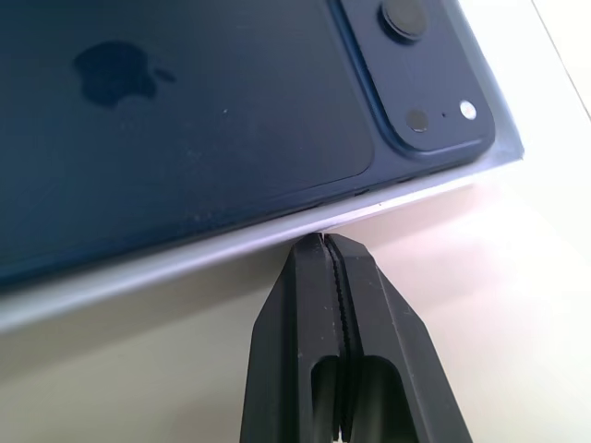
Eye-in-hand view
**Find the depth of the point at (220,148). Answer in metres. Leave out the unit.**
0.082

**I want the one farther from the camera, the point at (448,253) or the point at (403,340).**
point at (448,253)

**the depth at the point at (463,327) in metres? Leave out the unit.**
0.113

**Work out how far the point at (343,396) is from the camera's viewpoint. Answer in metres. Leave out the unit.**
0.061

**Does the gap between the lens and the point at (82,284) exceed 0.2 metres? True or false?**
false

